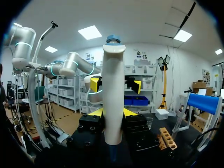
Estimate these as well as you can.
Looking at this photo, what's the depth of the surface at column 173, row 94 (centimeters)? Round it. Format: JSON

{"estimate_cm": 198}

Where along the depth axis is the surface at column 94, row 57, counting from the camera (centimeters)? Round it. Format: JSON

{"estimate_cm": 276}

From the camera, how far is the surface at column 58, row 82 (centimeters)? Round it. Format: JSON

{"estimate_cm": 262}

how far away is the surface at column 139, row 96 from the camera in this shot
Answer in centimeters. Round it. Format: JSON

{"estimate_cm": 229}

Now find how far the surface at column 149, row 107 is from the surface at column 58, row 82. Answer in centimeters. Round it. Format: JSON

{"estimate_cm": 372}

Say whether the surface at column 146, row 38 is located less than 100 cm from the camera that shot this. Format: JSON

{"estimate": false}

